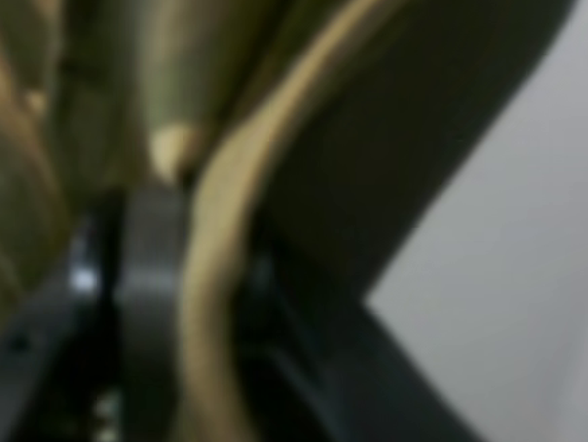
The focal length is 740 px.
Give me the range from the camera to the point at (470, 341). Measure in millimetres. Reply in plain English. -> In this image, the depth of the point at (470, 341) is roughly 135 millimetres.
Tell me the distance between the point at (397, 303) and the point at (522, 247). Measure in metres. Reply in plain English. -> Going straight from the point at (397, 303) to the point at (522, 247) covers 0.023 metres.
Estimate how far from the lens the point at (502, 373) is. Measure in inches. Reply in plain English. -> The range from the camera to the point at (502, 373) is 5.2 inches.
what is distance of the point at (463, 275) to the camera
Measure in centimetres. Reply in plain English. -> From where the picture was taken, the point at (463, 275) is about 13.6 centimetres away.
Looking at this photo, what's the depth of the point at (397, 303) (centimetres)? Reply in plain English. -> The depth of the point at (397, 303) is 13.3 centimetres.
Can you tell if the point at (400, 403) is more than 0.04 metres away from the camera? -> Yep.
